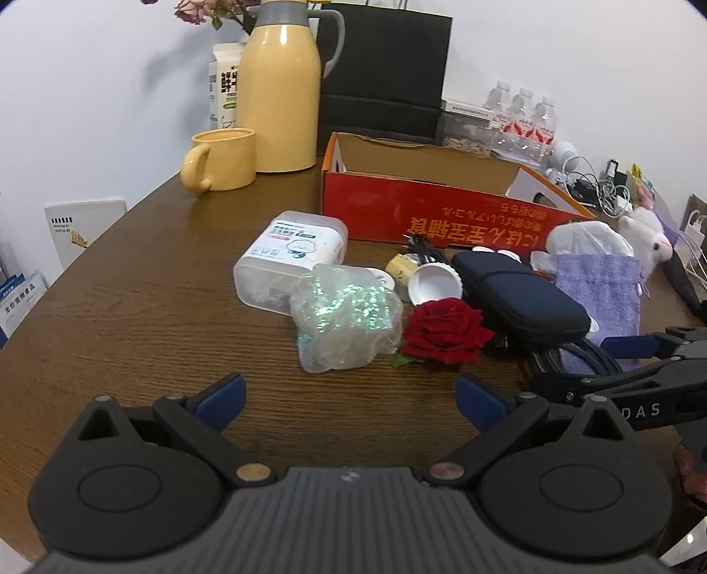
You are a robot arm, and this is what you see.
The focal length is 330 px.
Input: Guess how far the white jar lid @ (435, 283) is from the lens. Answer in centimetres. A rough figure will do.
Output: 24 centimetres
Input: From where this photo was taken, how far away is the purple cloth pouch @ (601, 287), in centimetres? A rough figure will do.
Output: 25 centimetres
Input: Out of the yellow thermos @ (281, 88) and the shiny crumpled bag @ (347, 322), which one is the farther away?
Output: The yellow thermos
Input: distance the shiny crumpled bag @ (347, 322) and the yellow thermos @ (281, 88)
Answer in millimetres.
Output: 419 millimetres
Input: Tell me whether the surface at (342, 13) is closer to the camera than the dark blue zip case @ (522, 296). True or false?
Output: False
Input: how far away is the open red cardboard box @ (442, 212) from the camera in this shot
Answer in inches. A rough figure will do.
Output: 12 inches
